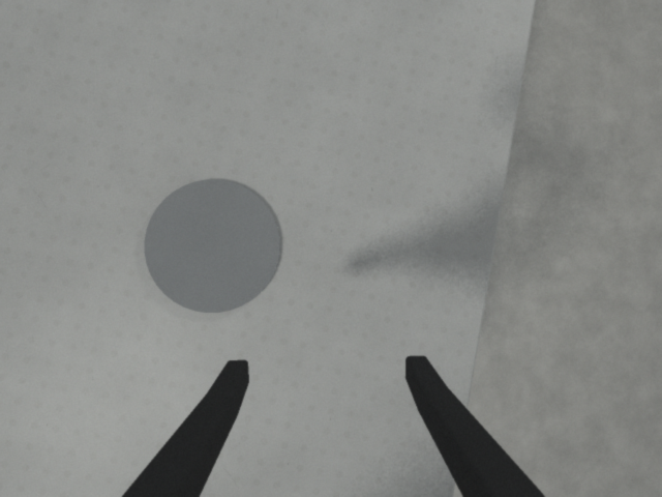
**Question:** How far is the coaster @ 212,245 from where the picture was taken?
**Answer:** 27.4 cm

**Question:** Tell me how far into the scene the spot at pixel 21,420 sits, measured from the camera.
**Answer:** 26.6 cm

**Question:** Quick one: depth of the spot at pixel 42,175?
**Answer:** 27.3 cm

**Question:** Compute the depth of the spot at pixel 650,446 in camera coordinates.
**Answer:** 97.4 cm

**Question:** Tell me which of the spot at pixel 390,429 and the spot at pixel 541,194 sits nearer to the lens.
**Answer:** the spot at pixel 390,429

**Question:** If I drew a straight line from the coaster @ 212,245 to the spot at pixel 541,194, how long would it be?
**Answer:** 92.1 cm

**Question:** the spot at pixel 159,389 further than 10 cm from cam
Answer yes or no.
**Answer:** yes

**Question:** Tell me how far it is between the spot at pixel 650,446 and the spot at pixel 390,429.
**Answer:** 104.8 cm

